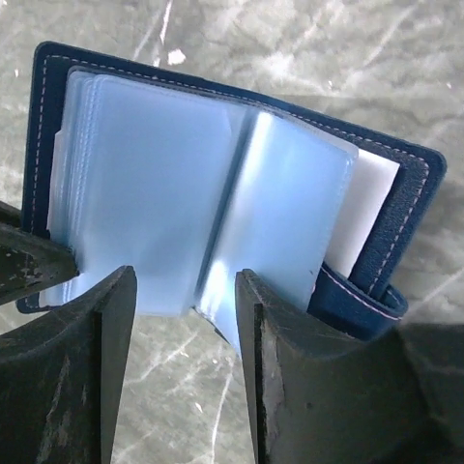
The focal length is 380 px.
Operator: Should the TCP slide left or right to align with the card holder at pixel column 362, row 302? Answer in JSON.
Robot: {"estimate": "right"}
